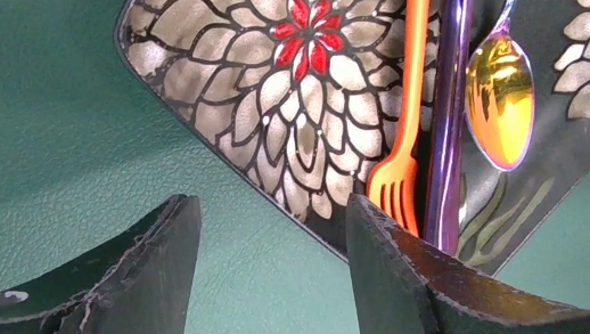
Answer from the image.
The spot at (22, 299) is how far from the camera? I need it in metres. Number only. 0.07
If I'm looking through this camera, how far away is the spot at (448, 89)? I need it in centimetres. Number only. 19
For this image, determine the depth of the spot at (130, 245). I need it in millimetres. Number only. 101
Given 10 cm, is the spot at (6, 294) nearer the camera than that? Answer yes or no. yes
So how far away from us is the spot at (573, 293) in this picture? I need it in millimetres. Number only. 301
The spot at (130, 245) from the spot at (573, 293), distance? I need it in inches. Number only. 11
